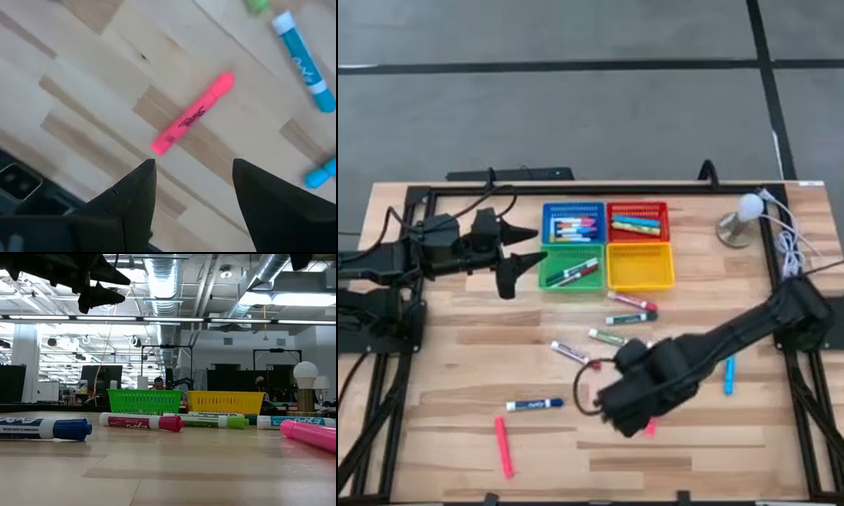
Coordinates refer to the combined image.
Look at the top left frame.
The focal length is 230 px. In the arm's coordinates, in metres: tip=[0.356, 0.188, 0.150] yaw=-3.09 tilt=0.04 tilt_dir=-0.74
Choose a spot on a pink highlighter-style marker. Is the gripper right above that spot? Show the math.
Pink highlighter-style marker: pixel (192, 114)
Spot straight below the gripper: (186, 99)
Offset right in the picture ≈ 0.006 m
Offset up in the picture ≈ -0.013 m
Picture right, in the arm's axes = (cos(yaw), sin(yaw)) = (cos(-3.09), sin(-3.09)) = (-0.999, -0.052)
Picture up, in the arm's axes = (-sin(yaw), cos(yaw)) = (0.052, -0.999)
Move = offset right * picture right + offset up * picture up = 0.006 * (-0.999, -0.052) + (-0.013) * (0.052, -0.999) = (-0.007, 0.013) m
Goal = tip + move = (0.356, 0.188) + (-0.007, 0.013) = (0.349, 0.201) m
Distance to move = sqrt((-0.007)^2 + 0.013^2) = 0.015 m
Lined up (within 0.02 m)? 0.015 < 0.02, so yes
